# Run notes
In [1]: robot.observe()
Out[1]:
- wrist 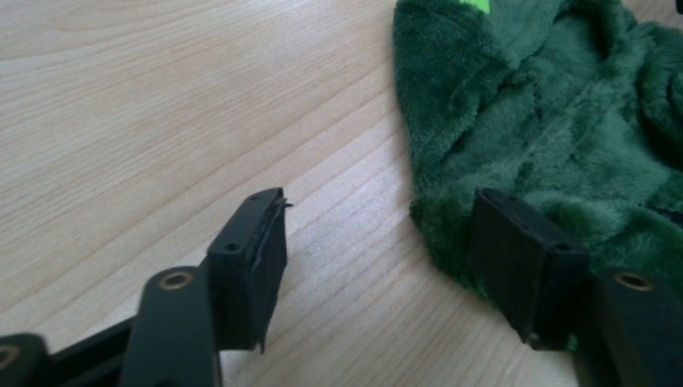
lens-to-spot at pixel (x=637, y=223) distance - 3.8 inches.
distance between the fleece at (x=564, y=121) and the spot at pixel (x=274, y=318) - 5.4 inches.
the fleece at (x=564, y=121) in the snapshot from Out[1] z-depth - 5.6 inches.
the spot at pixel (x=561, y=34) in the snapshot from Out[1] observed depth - 6.5 inches.
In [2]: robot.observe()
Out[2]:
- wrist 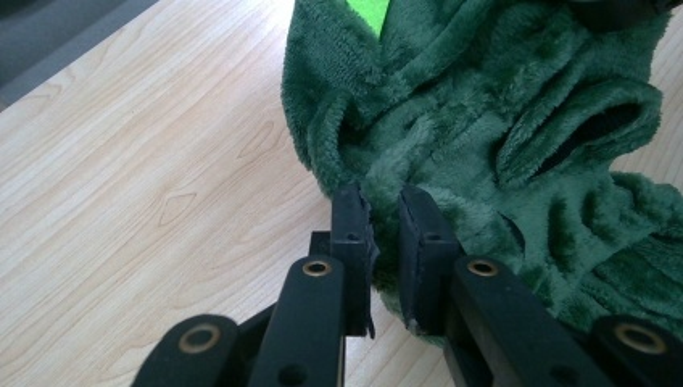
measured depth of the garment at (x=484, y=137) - 4.6 inches.
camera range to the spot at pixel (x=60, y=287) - 8.7 inches.
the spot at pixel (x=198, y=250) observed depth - 8.8 inches.
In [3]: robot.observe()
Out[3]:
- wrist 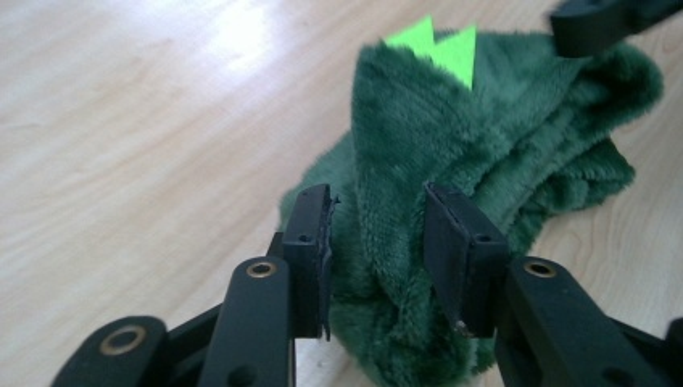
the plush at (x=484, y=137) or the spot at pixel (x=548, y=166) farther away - The spot at pixel (x=548, y=166).
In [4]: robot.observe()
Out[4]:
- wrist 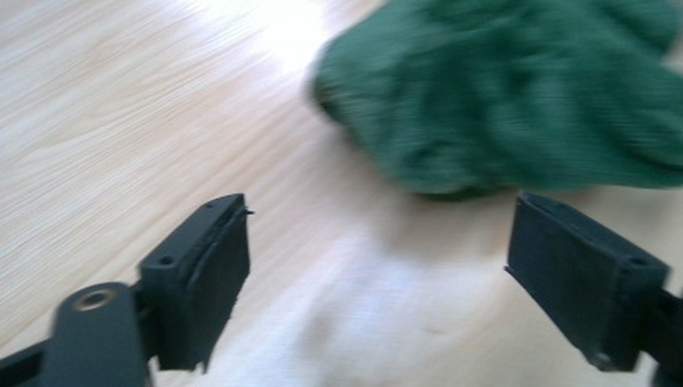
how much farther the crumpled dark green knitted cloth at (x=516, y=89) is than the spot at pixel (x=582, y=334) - 2.4 inches.
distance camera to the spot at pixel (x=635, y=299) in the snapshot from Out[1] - 2.3 inches.
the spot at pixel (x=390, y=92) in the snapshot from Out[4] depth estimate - 5.3 inches.
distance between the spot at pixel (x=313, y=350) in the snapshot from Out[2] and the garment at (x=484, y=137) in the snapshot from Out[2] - 3.7 inches.
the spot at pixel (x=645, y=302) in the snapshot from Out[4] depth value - 2.5 inches.
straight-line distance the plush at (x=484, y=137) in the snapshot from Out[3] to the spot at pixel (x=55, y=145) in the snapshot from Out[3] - 9.1 inches.
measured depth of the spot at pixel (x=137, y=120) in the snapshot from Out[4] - 8.6 inches.
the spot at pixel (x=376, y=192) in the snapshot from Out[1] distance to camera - 5.5 inches.
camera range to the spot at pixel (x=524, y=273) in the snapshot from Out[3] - 2.6 inches.
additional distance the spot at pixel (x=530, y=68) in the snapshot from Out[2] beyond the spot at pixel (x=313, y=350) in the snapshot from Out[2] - 2.8 inches.
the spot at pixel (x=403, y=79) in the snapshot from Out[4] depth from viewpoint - 5.3 inches.
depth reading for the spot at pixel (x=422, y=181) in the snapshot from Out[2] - 4.1 inches.
